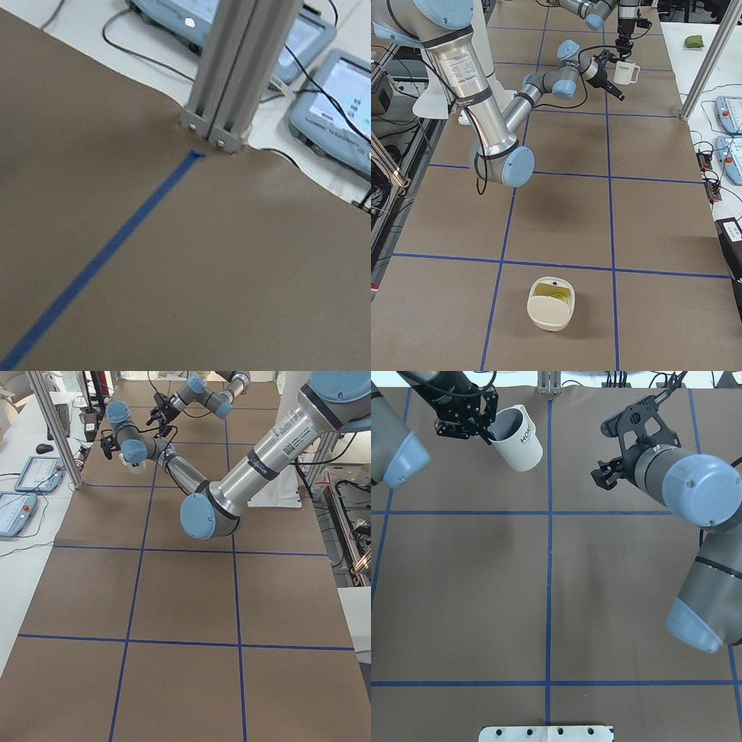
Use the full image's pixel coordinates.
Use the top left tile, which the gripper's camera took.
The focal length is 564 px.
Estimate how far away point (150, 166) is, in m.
0.526
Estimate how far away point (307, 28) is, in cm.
91.8
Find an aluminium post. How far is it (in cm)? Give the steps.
Position in the image: (247, 33)
Endpoints: (217, 5), (288, 34)
Size in pixels = sqrt((288 - 217)**2 + (34 - 5)**2) = 77 px
Actual size ~ 6.4 cm
Depth = focal length * actual size / size in pixels = 564 * 6.4 / 77 = 46.9 cm
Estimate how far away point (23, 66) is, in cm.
57.0
